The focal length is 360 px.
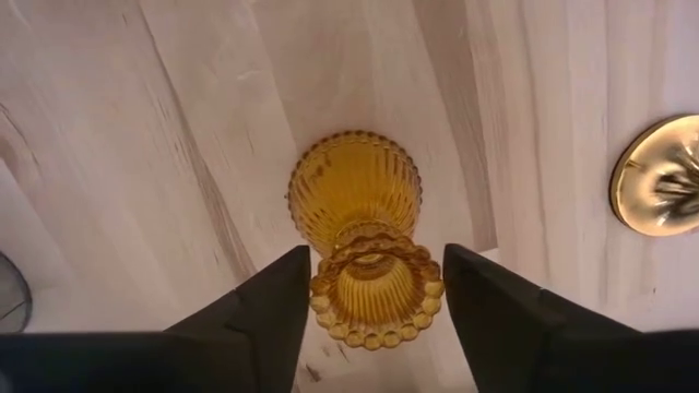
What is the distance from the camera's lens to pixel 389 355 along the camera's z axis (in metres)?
0.222

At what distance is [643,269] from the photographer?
210 millimetres

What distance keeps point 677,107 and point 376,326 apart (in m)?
0.199

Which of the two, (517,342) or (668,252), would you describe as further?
(668,252)

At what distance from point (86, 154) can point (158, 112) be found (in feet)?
0.141

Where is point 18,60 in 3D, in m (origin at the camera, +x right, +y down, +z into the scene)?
(-0.147, -0.062, 0.158)

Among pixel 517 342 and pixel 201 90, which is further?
pixel 201 90

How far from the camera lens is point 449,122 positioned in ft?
0.579

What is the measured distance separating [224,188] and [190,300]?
7.3 centimetres

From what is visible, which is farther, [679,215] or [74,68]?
[679,215]

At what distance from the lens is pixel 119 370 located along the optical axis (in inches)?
1.40

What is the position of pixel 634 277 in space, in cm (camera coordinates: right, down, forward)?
(17.3, 4.8, 21.1)

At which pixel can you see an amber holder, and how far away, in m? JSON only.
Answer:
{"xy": [366, 246], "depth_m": 0.098}

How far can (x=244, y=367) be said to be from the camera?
5.4cm

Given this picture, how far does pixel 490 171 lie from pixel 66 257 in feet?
0.763

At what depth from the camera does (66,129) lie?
0.553 ft

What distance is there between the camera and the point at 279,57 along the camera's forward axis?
163 mm

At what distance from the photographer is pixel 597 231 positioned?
200mm
